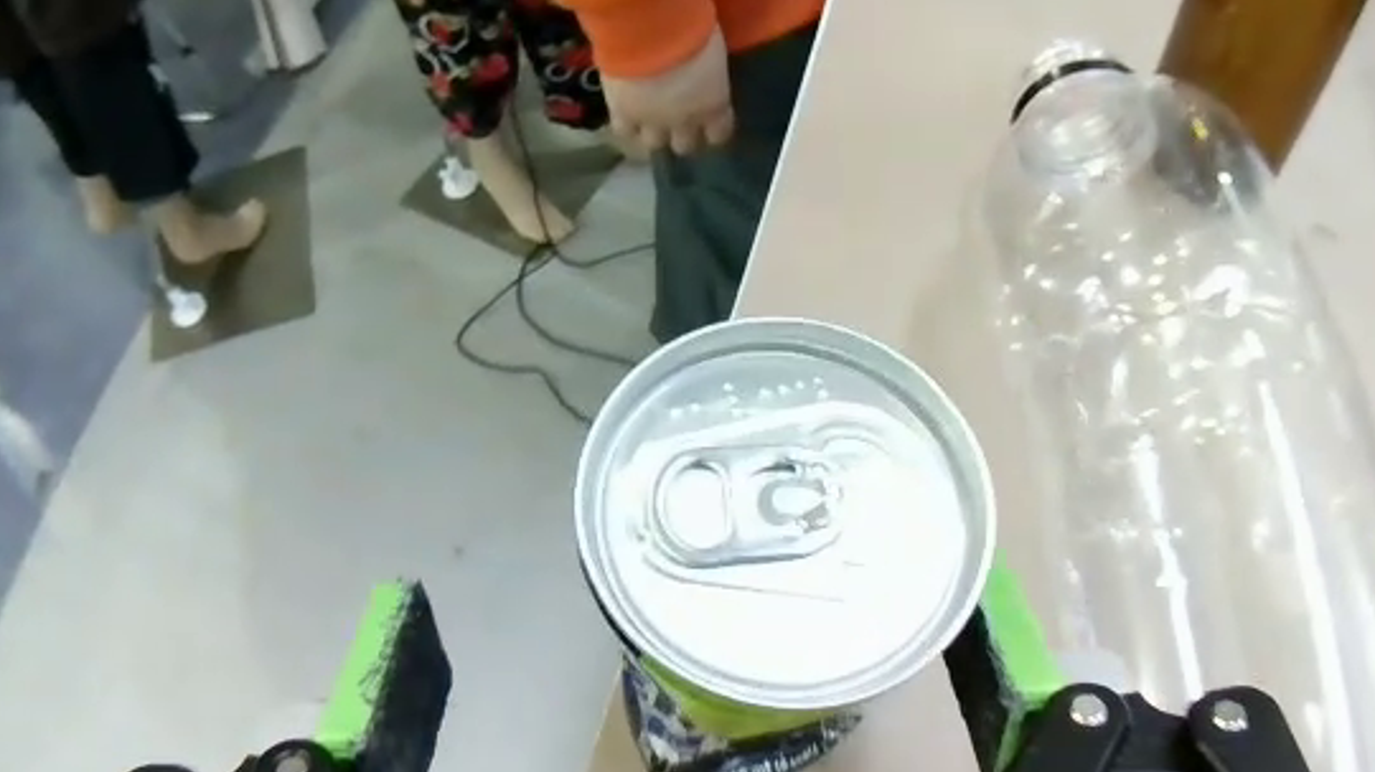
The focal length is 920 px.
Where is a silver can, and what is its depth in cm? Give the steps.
Location: (786, 506)
Opposite edges: (576, 500), (995, 528)
Size in pixels = √((995 - 576)² + (528 - 500)²) = 420 px
True size ≈ 5.1 cm
Depth = focal length × true size / size in pixels = 920 × 5.1 / 420 = 11.2 cm
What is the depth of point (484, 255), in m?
1.38
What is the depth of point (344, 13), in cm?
177.7
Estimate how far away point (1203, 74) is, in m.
0.23
